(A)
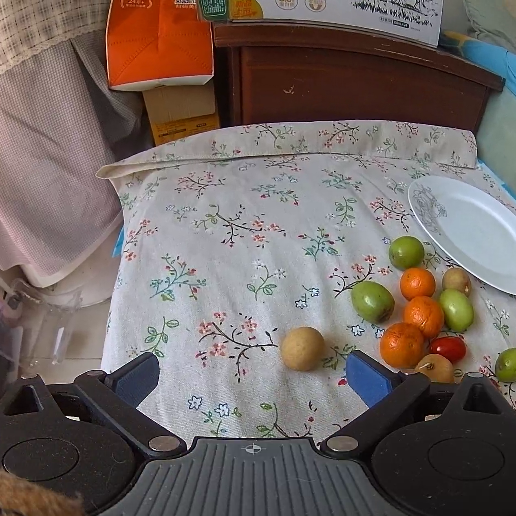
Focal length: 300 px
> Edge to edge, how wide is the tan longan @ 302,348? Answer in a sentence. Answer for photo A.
The span of the tan longan @ 302,348 from edge to edge is 29 mm.
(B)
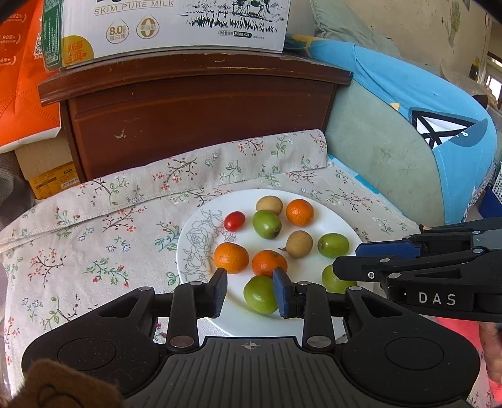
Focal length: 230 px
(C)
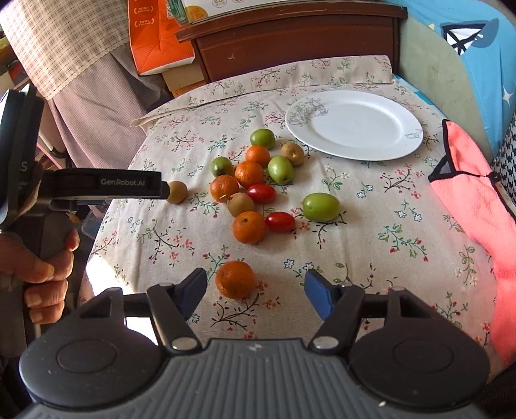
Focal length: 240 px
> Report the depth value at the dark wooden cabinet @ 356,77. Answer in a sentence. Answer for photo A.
Seen from the camera, the dark wooden cabinet @ 356,77 lies at a depth of 335 mm.
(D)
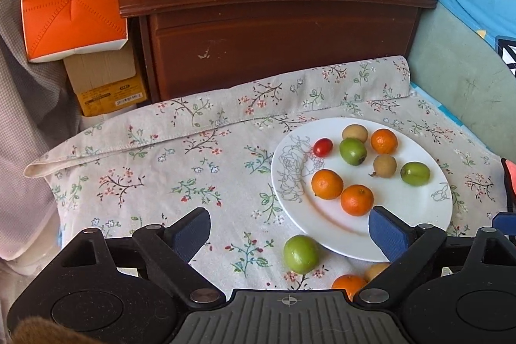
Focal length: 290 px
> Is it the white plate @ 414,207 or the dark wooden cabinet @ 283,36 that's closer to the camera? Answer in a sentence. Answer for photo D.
Depth-wise, of the white plate @ 414,207 and the dark wooden cabinet @ 283,36, the nearer is the white plate.
